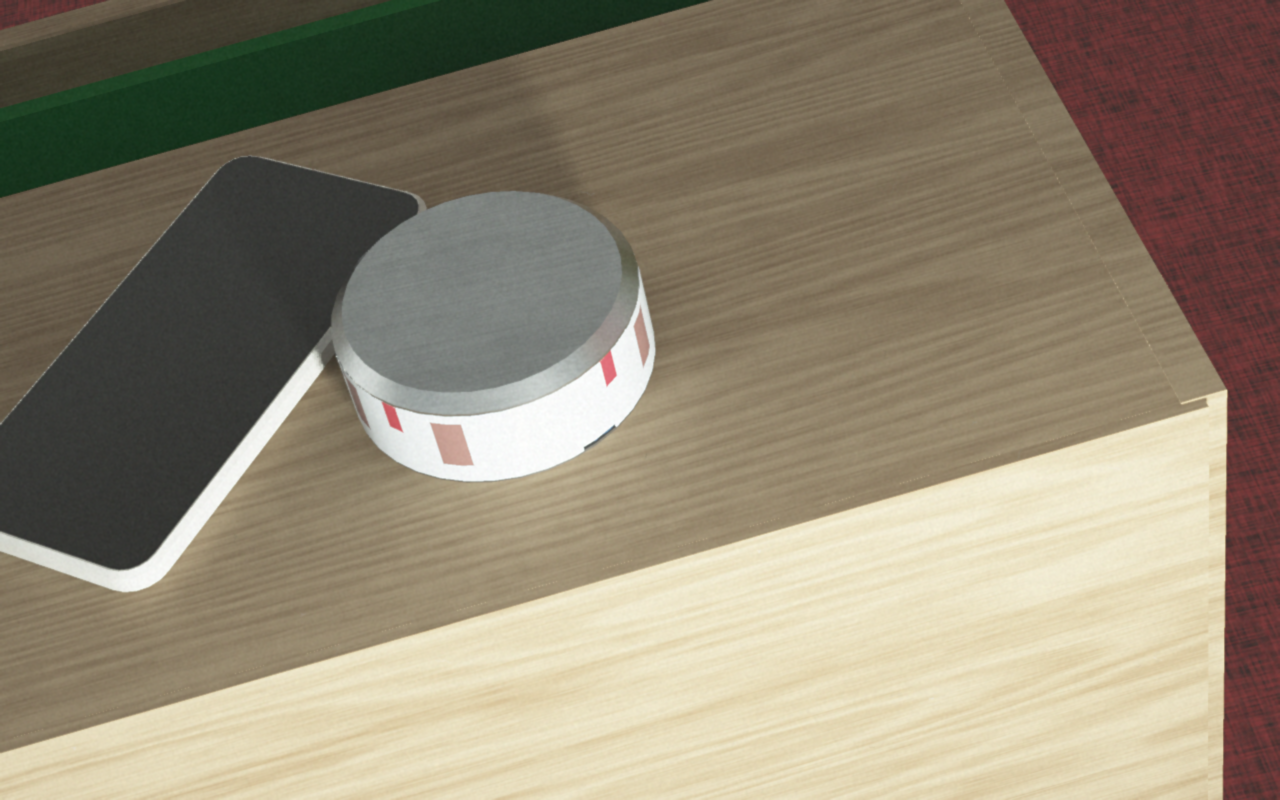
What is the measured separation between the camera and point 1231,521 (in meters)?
2.511

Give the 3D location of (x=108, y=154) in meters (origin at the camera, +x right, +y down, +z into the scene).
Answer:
(-0.193, -0.089, 0.893)

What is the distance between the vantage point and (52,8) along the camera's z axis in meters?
3.478

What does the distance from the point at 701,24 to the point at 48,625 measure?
283 mm

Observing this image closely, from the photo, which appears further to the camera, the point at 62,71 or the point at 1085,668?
the point at 62,71

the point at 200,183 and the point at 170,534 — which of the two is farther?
the point at 200,183

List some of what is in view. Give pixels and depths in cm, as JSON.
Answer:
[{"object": "phone", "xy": [185, 371], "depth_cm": 69.9}]

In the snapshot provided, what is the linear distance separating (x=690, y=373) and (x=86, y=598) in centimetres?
17.4

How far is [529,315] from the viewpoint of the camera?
2.142 ft

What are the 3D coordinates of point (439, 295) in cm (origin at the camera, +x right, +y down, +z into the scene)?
(-5.4, -2.8, 66.4)

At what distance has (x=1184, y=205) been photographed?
9.300ft

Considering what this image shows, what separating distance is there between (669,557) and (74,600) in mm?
161

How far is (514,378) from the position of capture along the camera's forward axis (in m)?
0.638

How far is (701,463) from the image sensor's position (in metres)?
0.654

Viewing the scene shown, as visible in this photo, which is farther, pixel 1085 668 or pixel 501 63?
pixel 501 63

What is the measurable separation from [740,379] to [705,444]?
0.025 meters

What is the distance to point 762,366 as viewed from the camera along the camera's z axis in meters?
0.675

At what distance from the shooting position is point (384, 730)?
0.654 metres
